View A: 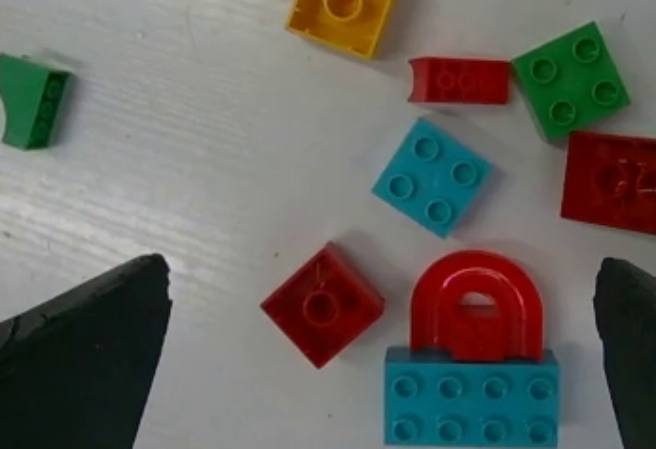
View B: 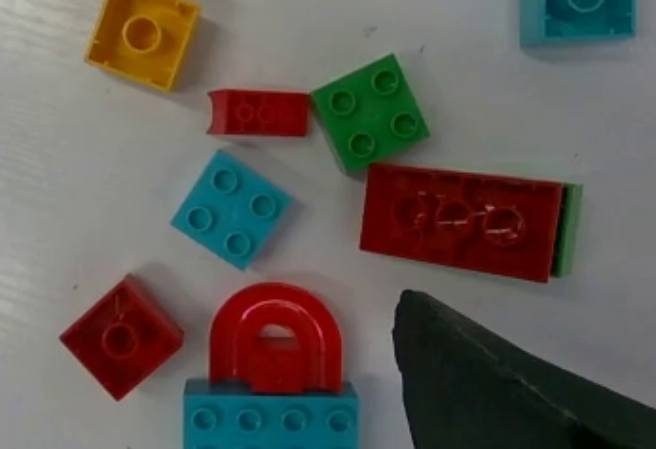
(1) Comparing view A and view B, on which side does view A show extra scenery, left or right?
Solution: Left
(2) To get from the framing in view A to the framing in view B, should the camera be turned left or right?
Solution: Right
